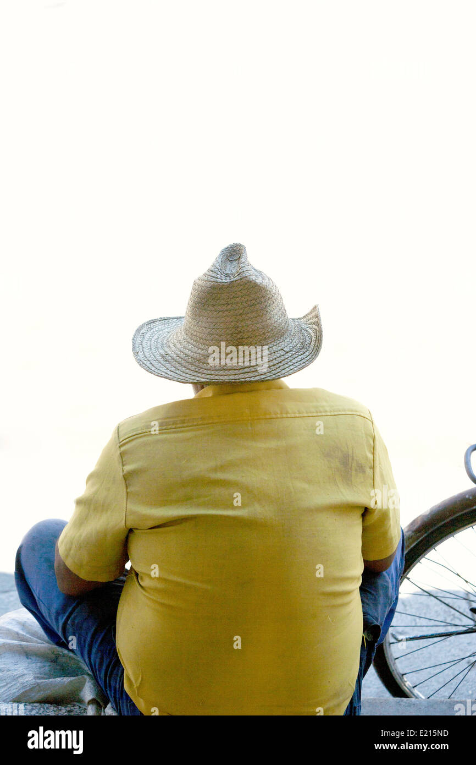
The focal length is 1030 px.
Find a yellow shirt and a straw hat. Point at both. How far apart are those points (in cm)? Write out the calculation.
Yellow shirt: pixel (239, 547), depth ≈ 161.0 cm
Straw hat: pixel (230, 329), depth ≈ 176.6 cm
Difference across the image ≈ 35.0 cm
Depth difference = 176.6 − 161.0 = 15.6 cm
Total distance = √(difference across the image² + depth difference²) = √(35.0² + 15.6²) = 38.3 cm
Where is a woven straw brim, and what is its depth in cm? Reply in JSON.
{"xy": [195, 359], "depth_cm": 178.0}
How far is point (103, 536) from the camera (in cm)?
168.7
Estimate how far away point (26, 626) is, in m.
2.23
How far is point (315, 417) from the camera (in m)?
1.69
